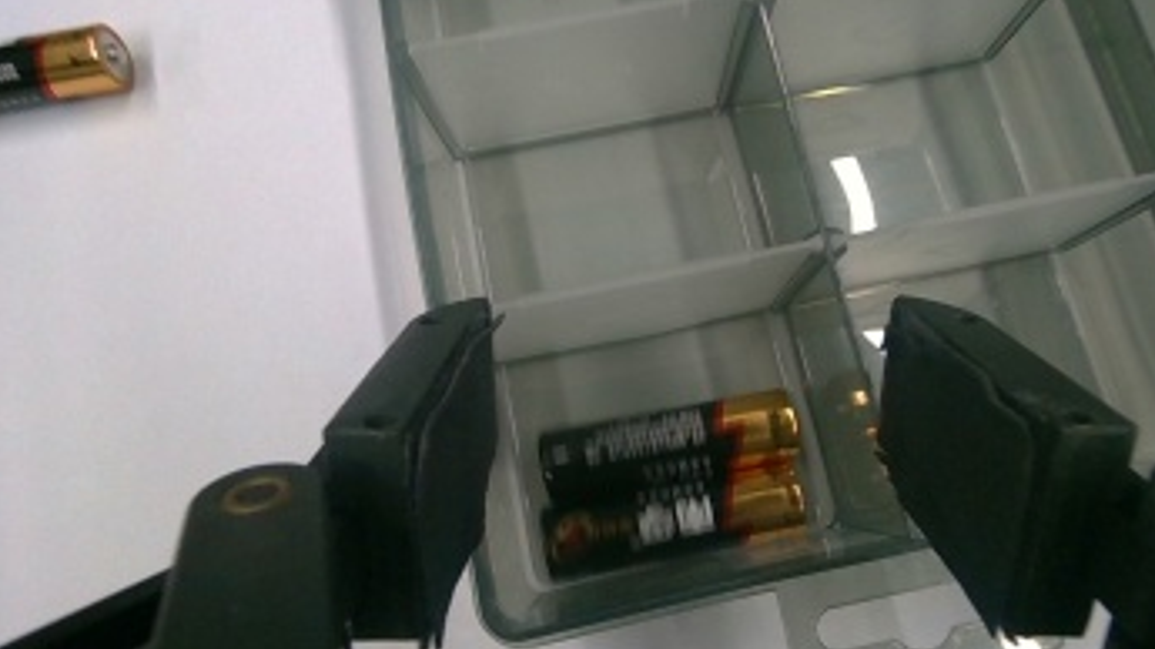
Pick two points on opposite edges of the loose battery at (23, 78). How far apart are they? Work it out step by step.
Actual size ≈ 1.5 cm
Opposite edges: (17, 40), (29, 109)
Size in pixels = √((29 - 17)² + (109 - 40)²) = 70 px
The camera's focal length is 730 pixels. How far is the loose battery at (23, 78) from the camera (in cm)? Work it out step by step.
Depth = focal length · actual size / size in pixels = 730 · 1.5 / 70 = 15.6 cm
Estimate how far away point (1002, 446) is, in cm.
6.7
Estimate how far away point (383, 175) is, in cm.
16.6
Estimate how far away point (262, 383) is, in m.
0.155
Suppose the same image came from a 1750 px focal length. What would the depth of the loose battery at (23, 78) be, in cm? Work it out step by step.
Depth = focal length · actual size / size in pixels = 1750 · 1.5 / 70 = 37.5 cm
